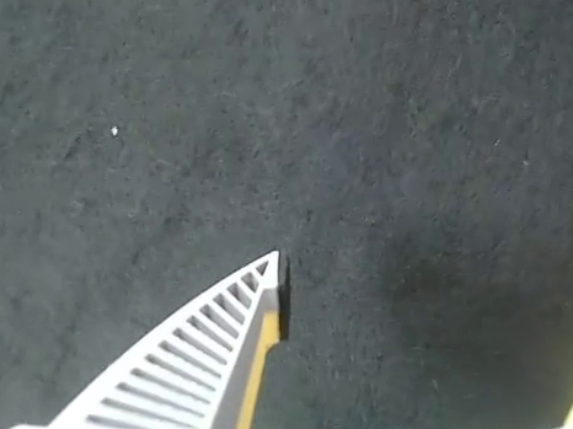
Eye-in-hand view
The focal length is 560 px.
Operator: Compute the norm of the vector from the spot at pixel (156, 224) to the spot at pixel (374, 407). I need it in centimetres. Tell me briefly.
Robot: Best guess: 8.5 cm.
Operator: Answer this for the image: the spot at pixel (374, 407) closer to the camera than the spot at pixel (7, 229)?
Robot: yes
Operator: What's the range from the camera to the spot at pixel (255, 416)? I need it in centimetres. Tell me briefly.
Robot: Roughly 16.6 cm.
Operator: Which one's further back, the spot at pixel (533, 157) or the spot at pixel (213, 5)? Tell me briefly.
Robot: The spot at pixel (213, 5) is the farther one.
Operator: Tell me the distance between the spot at pixel (7, 229) and the spot at pixel (213, 5). I need it in centimetres. Tell me briefly.
Robot: Straight line: 10.0 cm.
Operator: What distance separates the spot at pixel (533, 157) from the spot at pixel (255, 416)? I need it in centimetres. Tell me briefly.
Robot: ~10.8 cm
Operator: Depth to the spot at pixel (156, 224), please. I need it in centimetres. Tell me briefly.
Robot: About 17.8 cm.
